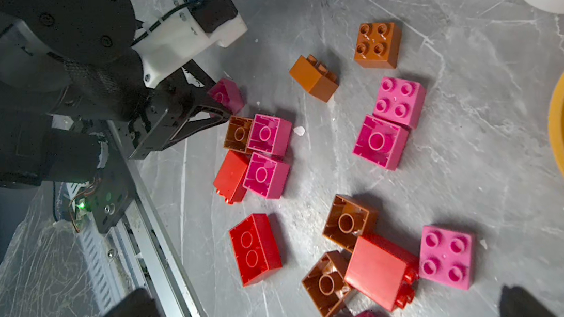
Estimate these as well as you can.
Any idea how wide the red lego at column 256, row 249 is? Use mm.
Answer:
About 39 millimeters
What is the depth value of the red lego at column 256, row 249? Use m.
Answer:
About 0.304 meters
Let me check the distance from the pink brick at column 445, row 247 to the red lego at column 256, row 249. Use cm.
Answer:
About 15.9 centimeters
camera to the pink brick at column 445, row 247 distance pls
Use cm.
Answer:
About 22.8 centimeters
